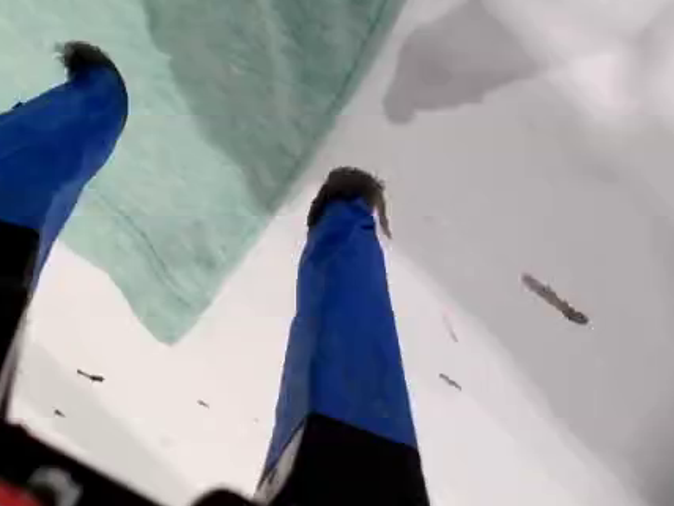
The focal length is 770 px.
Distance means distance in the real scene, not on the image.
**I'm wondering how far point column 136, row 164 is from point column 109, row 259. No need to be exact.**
4 centimeters

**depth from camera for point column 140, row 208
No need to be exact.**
24 centimeters

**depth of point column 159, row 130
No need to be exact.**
22 centimeters

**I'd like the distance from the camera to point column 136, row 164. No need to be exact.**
23 centimeters

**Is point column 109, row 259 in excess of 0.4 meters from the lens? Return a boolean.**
false

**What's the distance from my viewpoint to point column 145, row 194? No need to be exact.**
24 centimeters

